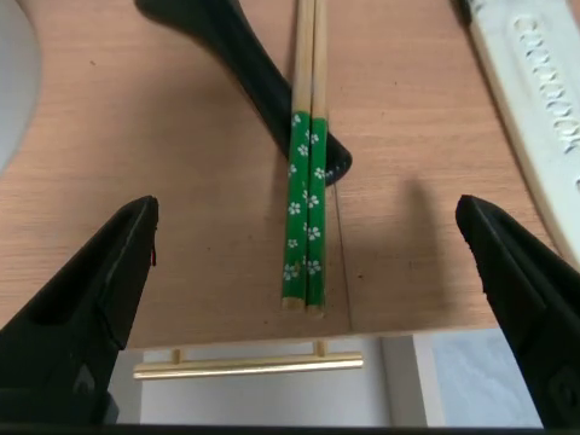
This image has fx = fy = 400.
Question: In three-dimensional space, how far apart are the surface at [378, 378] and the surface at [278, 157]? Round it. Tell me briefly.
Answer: approx 43 cm

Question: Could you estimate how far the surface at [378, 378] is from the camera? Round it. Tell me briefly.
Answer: The surface at [378, 378] sits about 51 cm away.

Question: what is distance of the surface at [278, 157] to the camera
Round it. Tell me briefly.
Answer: The depth is 17 cm.

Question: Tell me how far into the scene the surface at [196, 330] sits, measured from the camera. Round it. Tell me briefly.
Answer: Close to 15 cm.

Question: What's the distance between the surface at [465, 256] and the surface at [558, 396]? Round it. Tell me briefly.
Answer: Somewhere around 9 cm.

